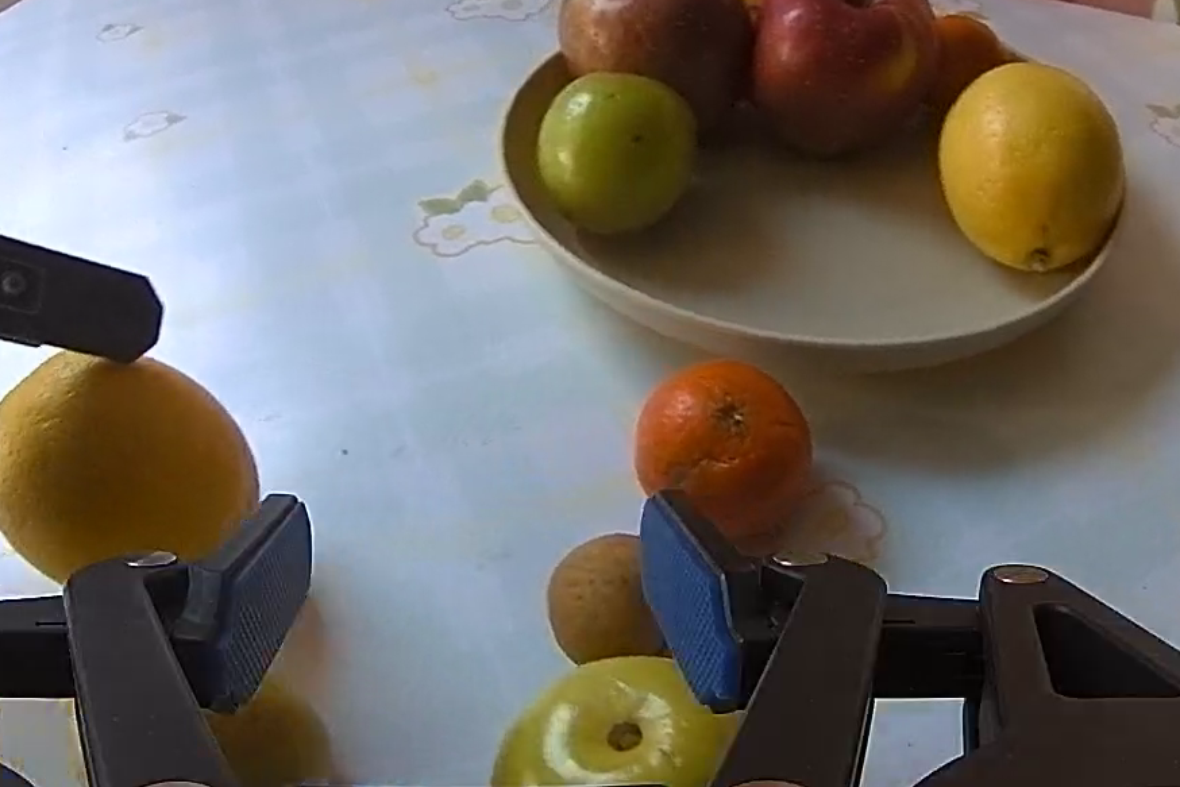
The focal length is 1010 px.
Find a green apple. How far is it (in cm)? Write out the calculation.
Position in the image: (612, 149)
Edge pixels: (601, 237), (628, 73)
Size in pixels = √((628 − 601)² + (237 − 73)²) = 166 px
True size ≈ 4.7 cm
Depth = focal length × true size ÷ size in pixels = 1010 × 4.7 ÷ 166 = 28.6 cm
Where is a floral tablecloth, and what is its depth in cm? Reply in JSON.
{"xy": [250, 141], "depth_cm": 37.5}
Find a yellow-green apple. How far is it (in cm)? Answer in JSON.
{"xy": [608, 729], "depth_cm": 14.4}
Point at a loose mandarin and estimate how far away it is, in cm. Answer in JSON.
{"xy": [721, 438], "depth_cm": 20.0}
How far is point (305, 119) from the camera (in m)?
0.383
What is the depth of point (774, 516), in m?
0.203
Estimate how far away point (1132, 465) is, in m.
0.208
